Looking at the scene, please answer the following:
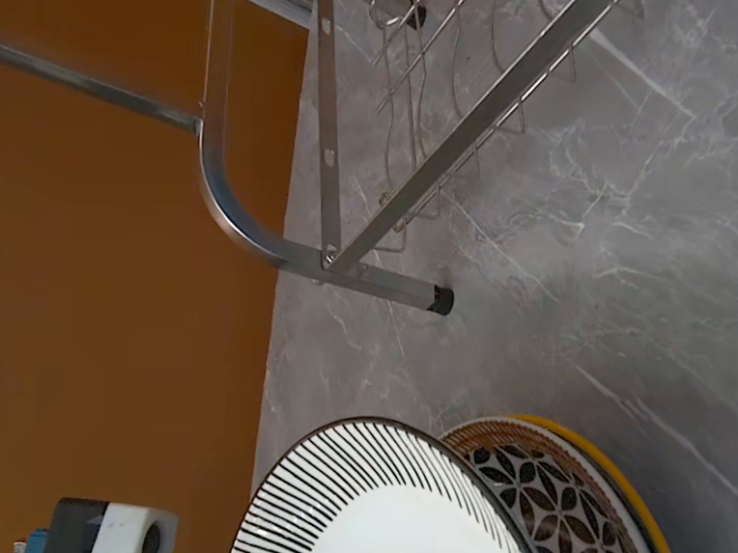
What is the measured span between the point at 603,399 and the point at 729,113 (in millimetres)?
123

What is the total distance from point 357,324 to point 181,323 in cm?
26.9

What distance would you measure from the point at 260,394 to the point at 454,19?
0.43 meters

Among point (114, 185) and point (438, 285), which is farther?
point (114, 185)

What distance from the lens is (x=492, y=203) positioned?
390 millimetres

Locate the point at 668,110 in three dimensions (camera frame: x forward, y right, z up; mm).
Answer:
(283, 134, 69)

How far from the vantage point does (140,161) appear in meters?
0.73

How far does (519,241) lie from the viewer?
358 mm

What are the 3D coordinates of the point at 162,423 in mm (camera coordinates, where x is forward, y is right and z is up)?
(691, -203, -143)

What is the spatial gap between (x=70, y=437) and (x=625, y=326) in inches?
21.90

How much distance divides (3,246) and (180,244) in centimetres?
15.0

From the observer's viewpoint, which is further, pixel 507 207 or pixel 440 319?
pixel 440 319

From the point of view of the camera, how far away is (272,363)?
669 mm

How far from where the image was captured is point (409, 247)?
470 mm

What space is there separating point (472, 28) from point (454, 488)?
13.07 inches

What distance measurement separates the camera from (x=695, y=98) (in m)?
0.27

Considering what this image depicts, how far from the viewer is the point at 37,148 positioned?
27.05 inches

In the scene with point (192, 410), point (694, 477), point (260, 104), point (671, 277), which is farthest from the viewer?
point (260, 104)

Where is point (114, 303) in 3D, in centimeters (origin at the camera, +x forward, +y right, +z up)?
(69.1, -24.2, -3.0)

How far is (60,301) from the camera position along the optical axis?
672mm

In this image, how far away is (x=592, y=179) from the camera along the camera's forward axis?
1.038ft

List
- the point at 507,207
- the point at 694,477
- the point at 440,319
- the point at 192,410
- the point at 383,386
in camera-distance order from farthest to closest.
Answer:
the point at 192,410 > the point at 383,386 > the point at 440,319 > the point at 507,207 > the point at 694,477

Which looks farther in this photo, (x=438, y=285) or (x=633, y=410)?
(x=438, y=285)
